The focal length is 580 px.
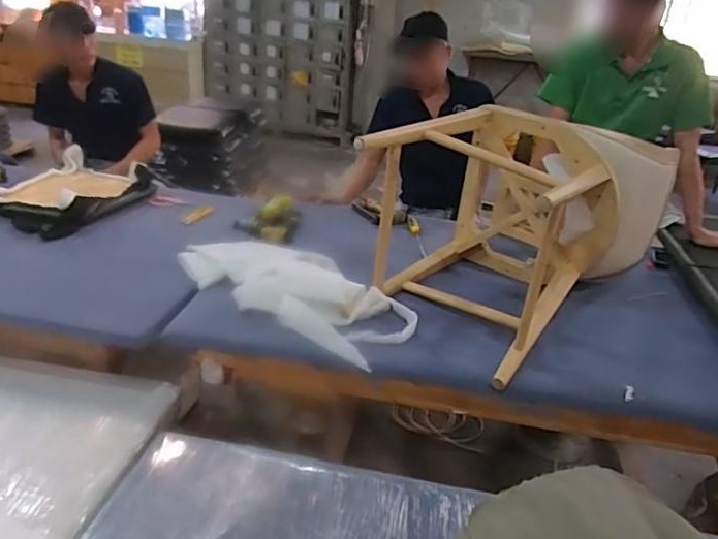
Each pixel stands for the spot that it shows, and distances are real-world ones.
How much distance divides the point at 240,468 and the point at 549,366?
71.3 cm

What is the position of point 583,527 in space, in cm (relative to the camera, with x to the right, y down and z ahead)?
(36.6, 42.1, 94.1)

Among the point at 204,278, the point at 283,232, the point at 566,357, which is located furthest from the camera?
the point at 283,232

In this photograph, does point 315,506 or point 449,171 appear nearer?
point 315,506

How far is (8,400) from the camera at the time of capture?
1.33 m

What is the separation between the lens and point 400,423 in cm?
209.2

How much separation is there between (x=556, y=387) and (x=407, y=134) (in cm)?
66.6

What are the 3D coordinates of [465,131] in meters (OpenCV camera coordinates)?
(0.289, -0.374, 1.578)

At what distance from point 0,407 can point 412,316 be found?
96.0 cm

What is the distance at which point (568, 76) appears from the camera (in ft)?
6.23

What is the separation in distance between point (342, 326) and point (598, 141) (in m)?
0.90

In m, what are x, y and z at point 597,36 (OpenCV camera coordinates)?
(0.741, -0.722, 1.805)

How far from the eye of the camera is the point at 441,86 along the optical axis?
83.51 inches

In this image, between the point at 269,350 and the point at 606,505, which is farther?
the point at 269,350

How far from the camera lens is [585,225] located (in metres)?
1.53

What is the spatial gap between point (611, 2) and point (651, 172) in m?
0.56

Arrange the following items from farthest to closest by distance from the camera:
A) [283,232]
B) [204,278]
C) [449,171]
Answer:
[449,171]
[283,232]
[204,278]

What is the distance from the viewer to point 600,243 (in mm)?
1521

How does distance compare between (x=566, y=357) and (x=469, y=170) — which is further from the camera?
(x=469, y=170)

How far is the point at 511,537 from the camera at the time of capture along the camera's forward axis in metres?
0.96

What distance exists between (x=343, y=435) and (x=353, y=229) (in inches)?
29.00

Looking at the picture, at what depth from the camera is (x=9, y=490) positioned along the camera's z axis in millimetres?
1065

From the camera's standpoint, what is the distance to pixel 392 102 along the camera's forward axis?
7.041 ft
